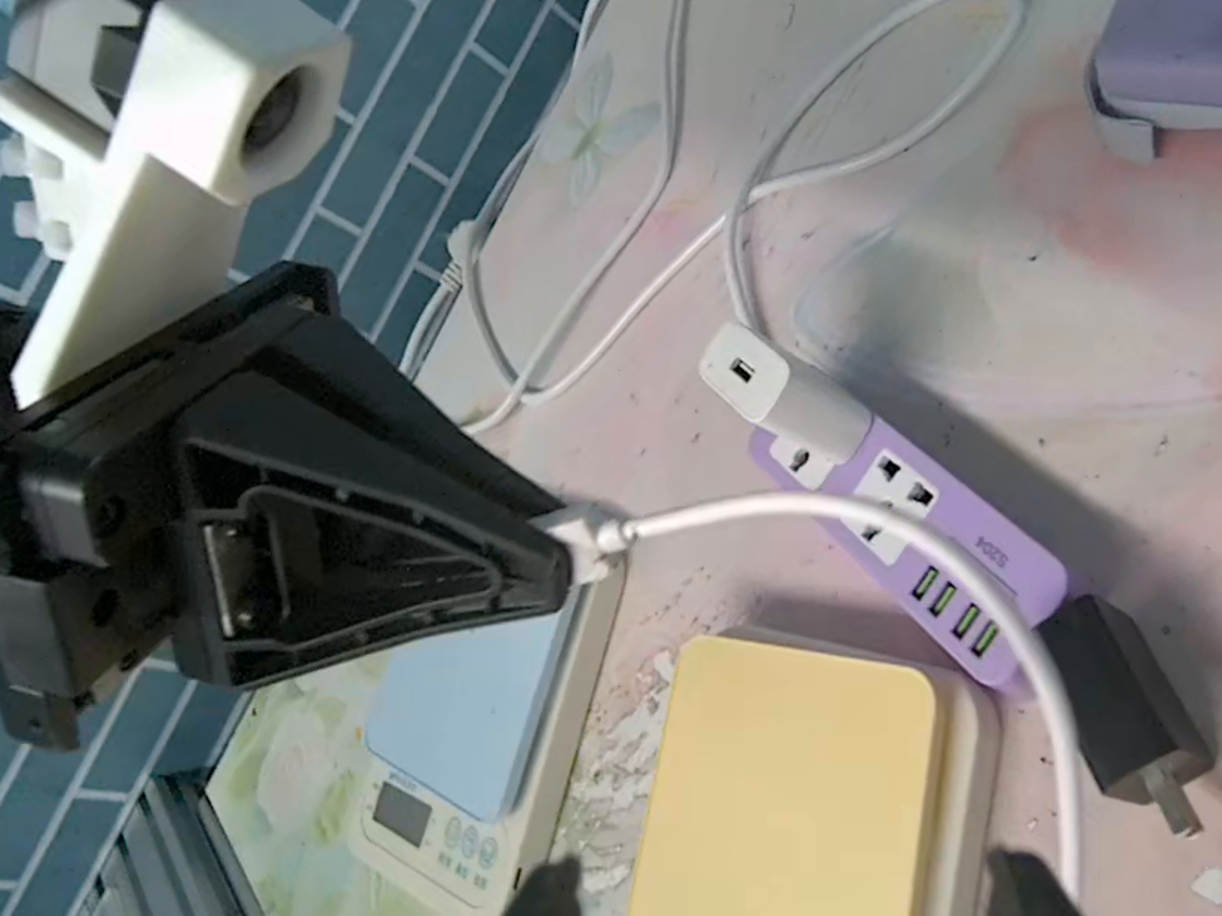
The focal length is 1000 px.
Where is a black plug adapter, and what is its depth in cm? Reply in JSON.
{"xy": [1147, 747], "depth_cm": 30.0}
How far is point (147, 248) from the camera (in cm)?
18.6
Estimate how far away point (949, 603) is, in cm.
37.4
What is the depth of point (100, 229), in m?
0.175
